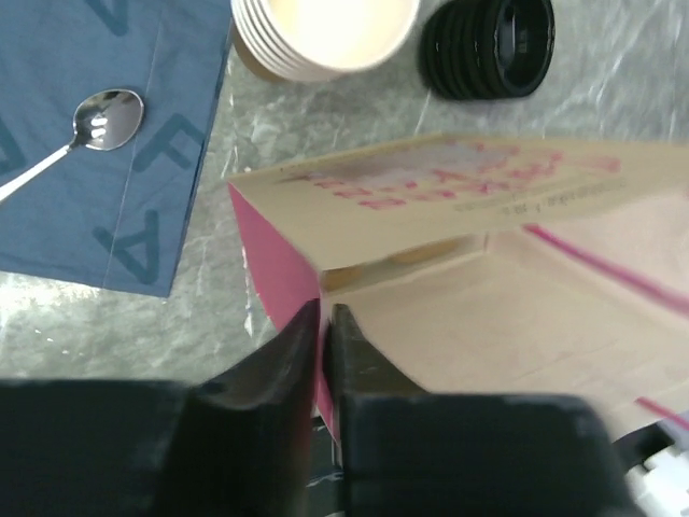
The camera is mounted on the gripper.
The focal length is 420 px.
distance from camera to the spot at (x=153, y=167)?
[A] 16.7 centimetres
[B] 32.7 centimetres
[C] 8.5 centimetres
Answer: [B]
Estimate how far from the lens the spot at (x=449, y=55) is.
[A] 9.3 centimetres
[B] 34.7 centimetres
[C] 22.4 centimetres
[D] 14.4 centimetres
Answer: [B]
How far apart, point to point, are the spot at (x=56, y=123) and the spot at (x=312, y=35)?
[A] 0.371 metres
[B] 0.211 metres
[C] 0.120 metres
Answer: [B]
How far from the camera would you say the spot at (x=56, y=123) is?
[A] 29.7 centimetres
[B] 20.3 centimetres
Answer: [A]
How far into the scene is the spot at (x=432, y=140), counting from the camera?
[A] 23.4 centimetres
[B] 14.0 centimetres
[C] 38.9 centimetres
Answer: [C]
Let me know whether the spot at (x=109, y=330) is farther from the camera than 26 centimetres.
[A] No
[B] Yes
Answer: [B]
